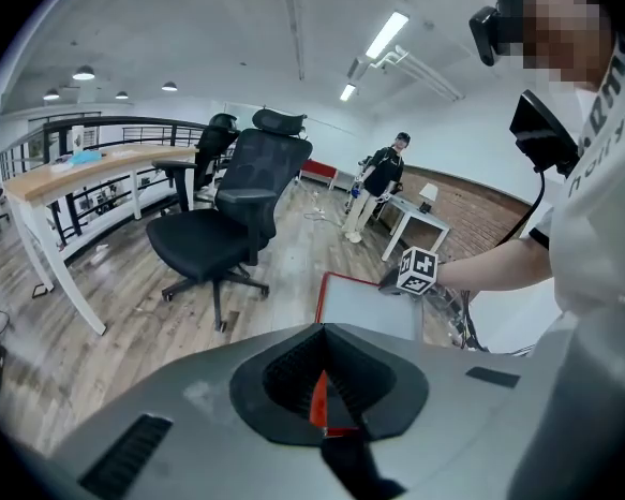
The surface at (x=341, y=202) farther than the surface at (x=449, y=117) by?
approx. 2.44 m
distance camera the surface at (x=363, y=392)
approx. 0.07 m
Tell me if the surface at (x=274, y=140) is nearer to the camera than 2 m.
yes
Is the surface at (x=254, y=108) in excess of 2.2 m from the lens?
yes
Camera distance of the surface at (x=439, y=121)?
approx. 1.93 m
